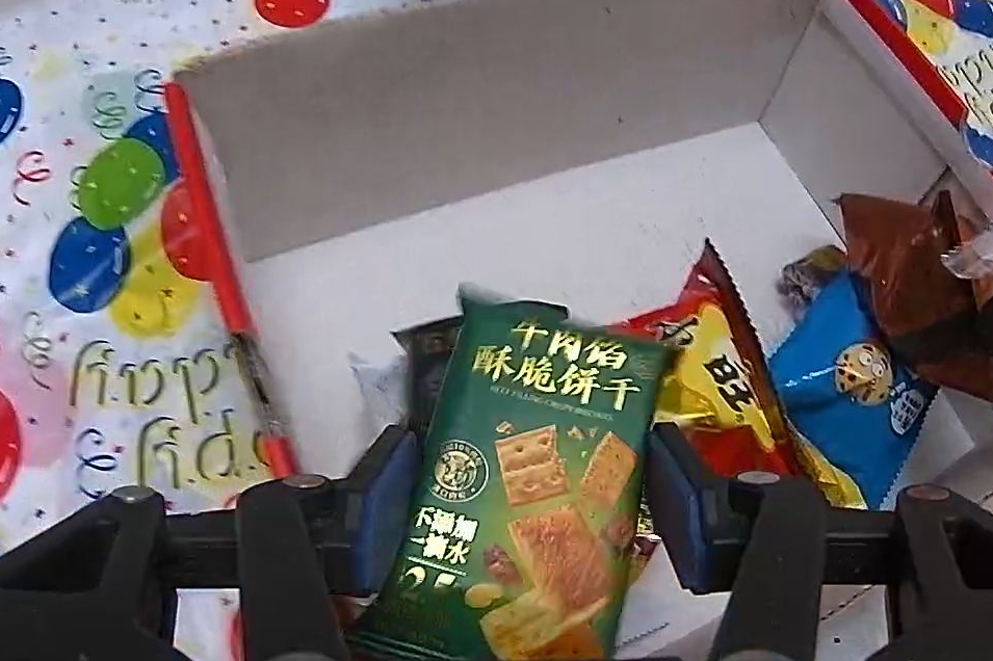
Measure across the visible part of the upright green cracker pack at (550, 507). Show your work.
Physical size ≈ 4.3 cm
Edges: (423, 469), (634, 532)
Size in the image = sqrt((634 - 423)^2 + (532 - 469)^2) = 220 px
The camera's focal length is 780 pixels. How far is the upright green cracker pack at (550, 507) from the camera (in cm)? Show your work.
Depth = focal length * physical size / size in the image = 780 * 4.3 / 220 = 15.2 cm
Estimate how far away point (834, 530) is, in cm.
9.0
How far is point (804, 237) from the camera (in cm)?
36.1
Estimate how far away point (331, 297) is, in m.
0.304
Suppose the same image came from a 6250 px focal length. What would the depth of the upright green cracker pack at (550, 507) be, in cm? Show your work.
Depth = focal length * physical size / size in the image = 6250 * 4.3 / 220 = 122.2 cm
